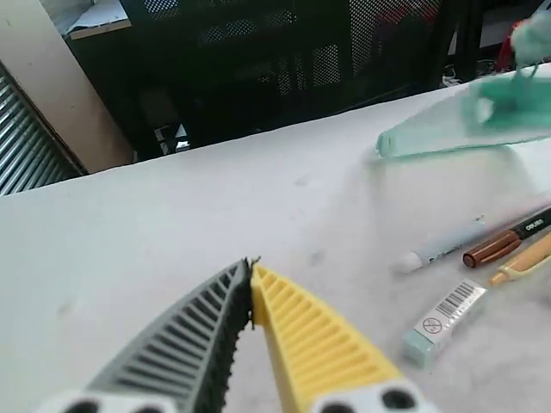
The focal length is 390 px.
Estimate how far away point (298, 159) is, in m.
0.418
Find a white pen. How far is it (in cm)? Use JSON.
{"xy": [435, 247], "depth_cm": 27.8}
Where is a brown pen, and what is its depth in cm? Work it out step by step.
Position in the image: (508, 240)
Opposite edges: (504, 231), (514, 249)
Apparent span = sqrt((514 - 504)**2 + (249 - 231)**2) = 21 px
Physical span ~ 1.3 cm
Distance = focal length * physical span / apparent span = 390 * 1.3 / 21 = 24.1 cm
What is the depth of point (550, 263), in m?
0.249
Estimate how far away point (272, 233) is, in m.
0.333
